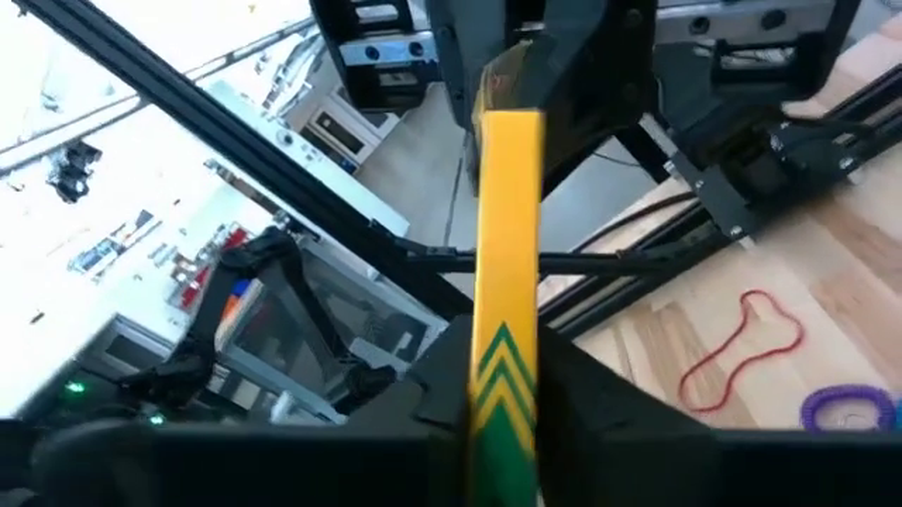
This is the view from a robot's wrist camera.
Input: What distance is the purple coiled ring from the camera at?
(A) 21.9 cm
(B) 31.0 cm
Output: (B)
